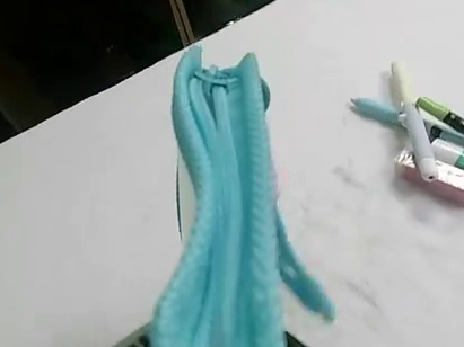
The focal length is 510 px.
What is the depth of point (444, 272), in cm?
31.3
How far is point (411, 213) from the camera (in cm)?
34.2
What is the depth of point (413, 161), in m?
0.35
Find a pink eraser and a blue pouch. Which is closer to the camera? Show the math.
Pink eraser: pixel (455, 185), depth ≈ 33.6 cm
Blue pouch: pixel (219, 305), depth ≈ 10.8 cm
Depths: 10.8 < 33.6
Closer to the camera: blue pouch
